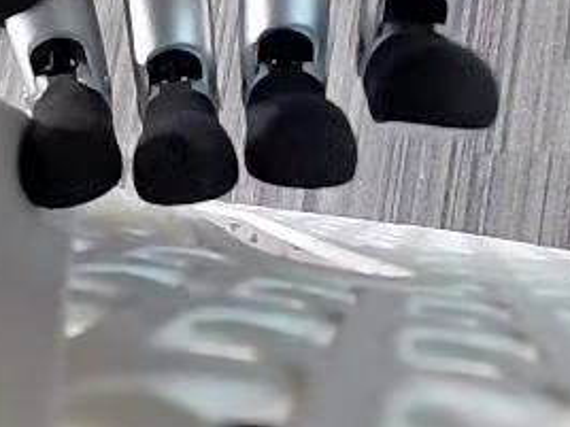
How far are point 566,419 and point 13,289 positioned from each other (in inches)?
3.50

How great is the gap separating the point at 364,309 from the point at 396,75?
6.3 centimetres

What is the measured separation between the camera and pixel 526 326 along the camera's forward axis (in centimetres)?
16.6

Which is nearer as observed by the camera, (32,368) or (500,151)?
(32,368)

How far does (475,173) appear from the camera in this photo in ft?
1.946

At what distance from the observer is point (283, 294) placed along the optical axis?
0.159 meters

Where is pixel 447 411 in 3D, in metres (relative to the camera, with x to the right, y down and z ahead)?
(0.025, 0.031, 0.115)

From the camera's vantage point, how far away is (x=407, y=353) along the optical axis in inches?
5.36

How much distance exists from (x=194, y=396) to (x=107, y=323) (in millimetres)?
27

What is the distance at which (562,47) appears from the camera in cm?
56.4

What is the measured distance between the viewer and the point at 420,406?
0.377ft

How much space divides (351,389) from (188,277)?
54 millimetres

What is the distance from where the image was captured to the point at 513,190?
569 mm

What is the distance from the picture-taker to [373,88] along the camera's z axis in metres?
0.113

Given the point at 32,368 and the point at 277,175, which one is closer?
the point at 32,368

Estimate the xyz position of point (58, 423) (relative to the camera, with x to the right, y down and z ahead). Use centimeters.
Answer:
(-3.2, 3.0, 9.2)

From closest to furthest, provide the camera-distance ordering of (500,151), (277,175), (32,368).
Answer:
1. (32,368)
2. (277,175)
3. (500,151)

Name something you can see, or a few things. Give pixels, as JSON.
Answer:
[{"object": "basket wall", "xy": [403, 360]}]
